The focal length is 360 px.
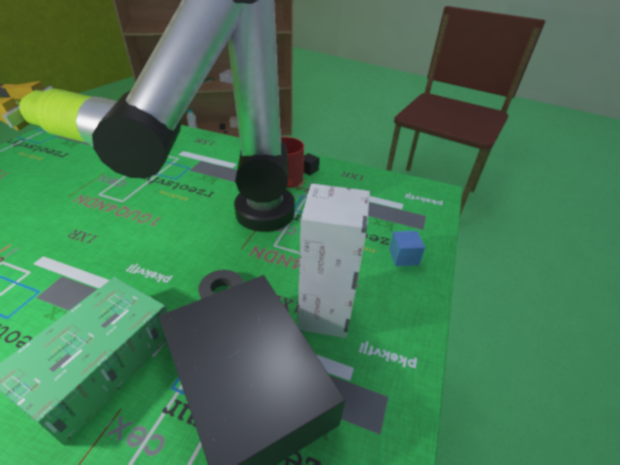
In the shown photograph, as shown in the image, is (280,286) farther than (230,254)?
No

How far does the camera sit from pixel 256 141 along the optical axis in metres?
0.579

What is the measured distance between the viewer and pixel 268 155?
0.597m

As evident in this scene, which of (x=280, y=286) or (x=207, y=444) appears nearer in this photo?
(x=207, y=444)

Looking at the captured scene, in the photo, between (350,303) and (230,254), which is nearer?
(350,303)

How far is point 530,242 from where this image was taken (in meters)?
1.740

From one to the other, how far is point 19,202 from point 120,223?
22.1 cm

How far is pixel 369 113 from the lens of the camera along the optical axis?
9.181 feet

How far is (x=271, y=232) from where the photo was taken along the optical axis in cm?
67.9

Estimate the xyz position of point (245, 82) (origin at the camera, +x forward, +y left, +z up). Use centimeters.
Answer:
(52.0, 9.2, 21.4)

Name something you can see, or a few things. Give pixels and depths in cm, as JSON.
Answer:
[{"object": "box", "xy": [83, 357], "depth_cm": 41.1}, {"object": "block", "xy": [406, 248], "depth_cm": 59.8}]

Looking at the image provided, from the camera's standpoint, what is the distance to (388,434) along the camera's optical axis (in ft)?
1.383

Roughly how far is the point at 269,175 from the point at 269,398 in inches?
13.77

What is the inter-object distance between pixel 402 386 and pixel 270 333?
7.22 inches

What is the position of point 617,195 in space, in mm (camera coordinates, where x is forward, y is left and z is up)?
(2080, -1757, 213)

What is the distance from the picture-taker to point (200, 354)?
416mm

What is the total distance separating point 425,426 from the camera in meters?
0.430

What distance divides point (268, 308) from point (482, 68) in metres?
1.729
